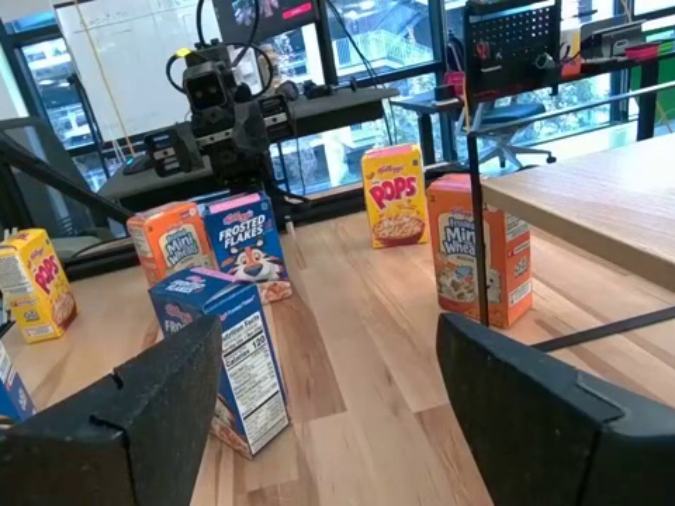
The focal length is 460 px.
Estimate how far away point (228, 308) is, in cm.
28.6
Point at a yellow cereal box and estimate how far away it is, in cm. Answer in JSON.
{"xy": [24, 264], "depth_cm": 52.8}
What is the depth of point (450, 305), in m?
0.434
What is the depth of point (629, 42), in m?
2.483
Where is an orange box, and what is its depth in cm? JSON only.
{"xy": [505, 231], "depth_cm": 35.6}
